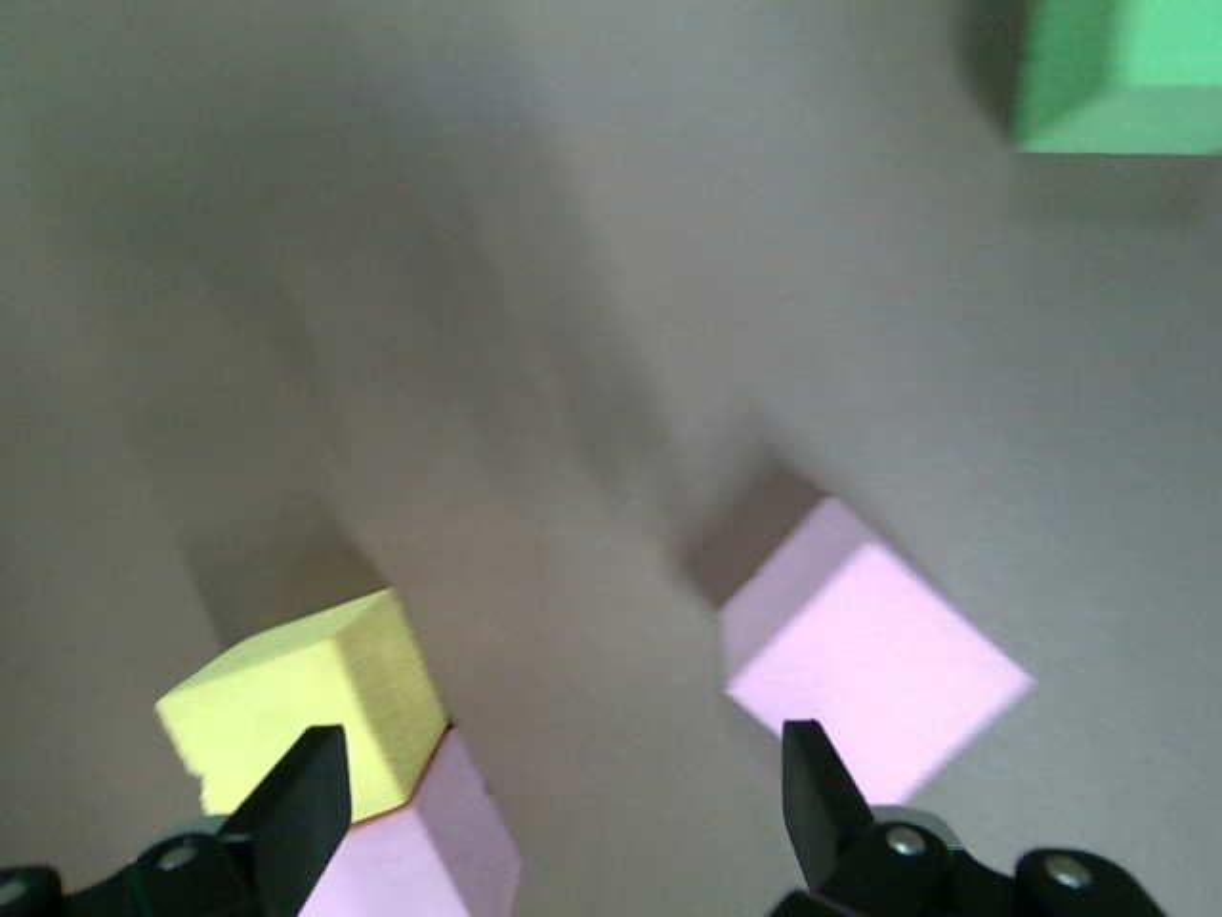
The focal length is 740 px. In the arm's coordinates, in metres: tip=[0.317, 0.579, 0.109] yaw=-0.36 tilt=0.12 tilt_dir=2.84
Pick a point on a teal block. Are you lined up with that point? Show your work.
Teal block: at (1121, 75)
Spot straight below the gripper: (619, 586)
Gap right in the picture ≈ 0.138 m
Gap up in the picture ≈ 0.153 m
Picture right, in the arm's axes = (cos(yaw), sin(yaw)) = (cos(-0.36), sin(-0.36)) = (0.936, -0.352)
Picture up, in the arm's axes = (-sin(yaw), cos(yaw)) = (0.352, 0.936)
Move = gap right × picture right + gap up × picture up = 0.138 × (0.936, -0.352) + 0.153 × (0.352, 0.936) = (0.183, 0.095) m
Target = tip + move = (0.317, 0.579) + (0.183, 0.095) = (0.500, 0.674) m
Length of the move = √(0.183² + 0.095²) = 0.206 m
Lined up (within 0.02 m)? 0.206 ≥ 0.02, so no
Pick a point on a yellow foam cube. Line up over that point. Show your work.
Yellow foam cube: at (346, 667)
Spot straight below the gripper: (619, 586)
Gap right in the picture ≈ -0.078 m
Gap up in the picture ≈ -0.010 m
Picture right, in the arm's axes = (cos(yaw), sin(yaw)) = (cos(-0.36), sin(-0.36)) = (0.936, -0.352)
Picture up, in the arm's axes = (-sin(yaw), cos(yaw)) = (0.352, 0.936)
Move = gap right × picture right + gap up × picture up = -0.078 × (0.936, -0.352) + (-0.010) × (0.352, 0.936) = (-0.077, 0.018) m
Target = tip + move = (0.317, 0.579) + (-0.077, 0.018) = (0.240, 0.597) m
Length of the move = √((-0.077)² + 0.018²) = 0.079 m
Lined up before moving (within 0.02 m)? 0.079 ≥ 0.02, so no
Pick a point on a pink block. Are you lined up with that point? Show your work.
Pink block: at (837, 639)
Spot straight below the gripper: (619, 586)
Gap right in the picture ≈ 0.068 m
Gap up in the picture ≈ 0.004 m
Picture right, in the arm's axes = (cos(yaw), sin(yaw)) = (cos(-0.36), sin(-0.36)) = (0.936, -0.352)
Picture up, in the arm's axes = (-sin(yaw), cos(yaw)) = (0.352, 0.936)
Move = gap right × picture right + gap up × picture up = 0.068 × (0.936, -0.352) + 0.004 × (0.352, 0.936) = (0.065, -0.020) m
Target = tip + move = (0.317, 0.579) + (0.065, -0.020) = (0.382, 0.559) m
Length of the move = √(0.065² + (-0.020)²) = 0.068 m
Lined up (within 0.02 m)? 0.068 ≥ 0.02, so no
